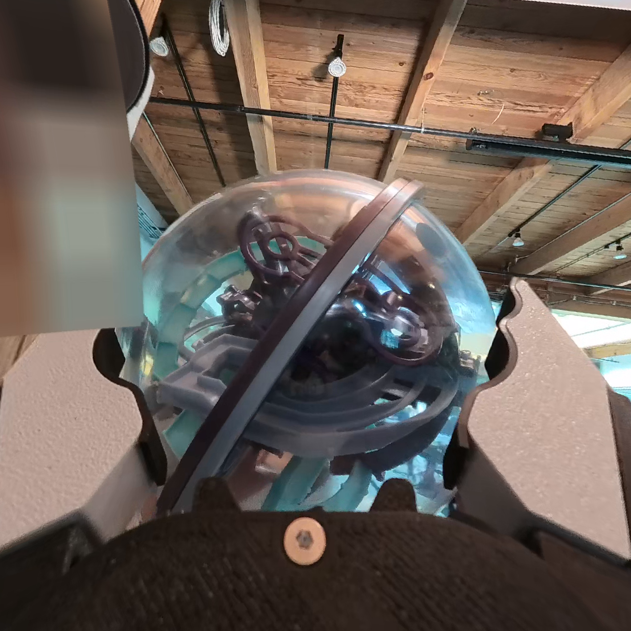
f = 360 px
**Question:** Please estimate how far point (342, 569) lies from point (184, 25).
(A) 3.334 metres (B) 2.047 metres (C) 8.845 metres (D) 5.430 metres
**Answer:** (A)

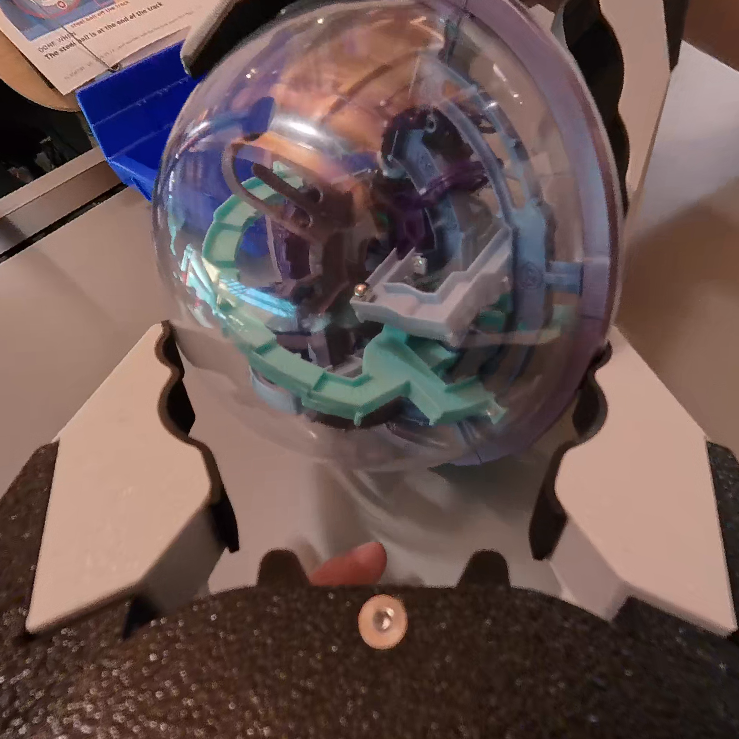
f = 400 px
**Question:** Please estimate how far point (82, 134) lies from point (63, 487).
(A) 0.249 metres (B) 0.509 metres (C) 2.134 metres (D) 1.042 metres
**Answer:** (C)

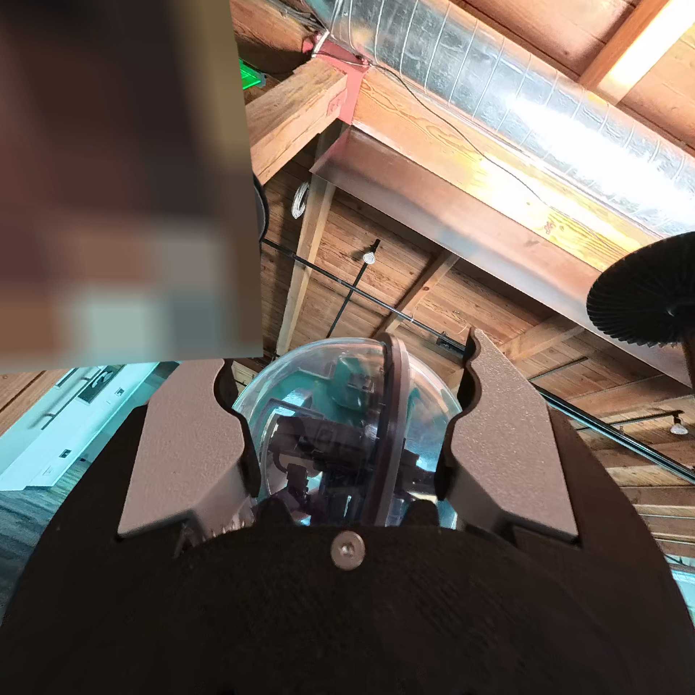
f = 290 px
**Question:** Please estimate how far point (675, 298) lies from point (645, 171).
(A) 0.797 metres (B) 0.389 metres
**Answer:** (A)

